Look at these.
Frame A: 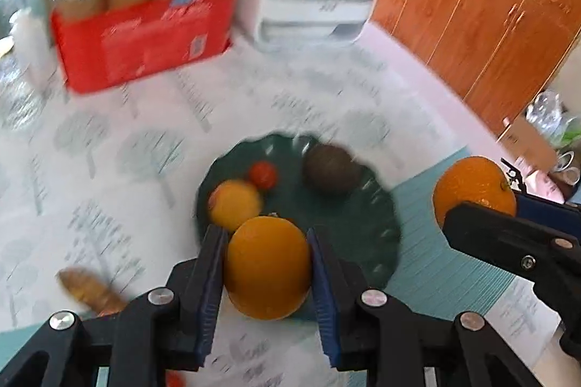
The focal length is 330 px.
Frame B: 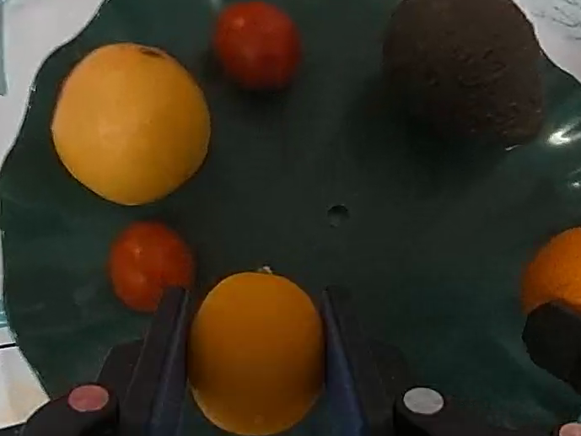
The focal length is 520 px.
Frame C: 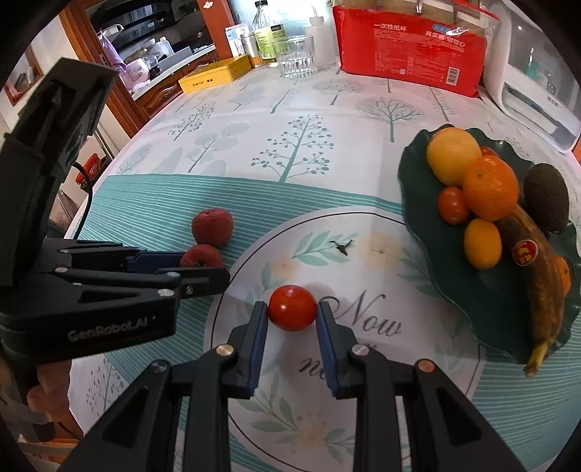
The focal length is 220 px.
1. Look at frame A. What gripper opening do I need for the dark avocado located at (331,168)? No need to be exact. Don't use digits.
eight centimetres
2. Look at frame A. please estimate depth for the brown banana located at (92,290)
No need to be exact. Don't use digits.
twenty-seven centimetres
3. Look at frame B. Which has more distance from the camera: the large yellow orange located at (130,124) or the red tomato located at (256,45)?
the red tomato
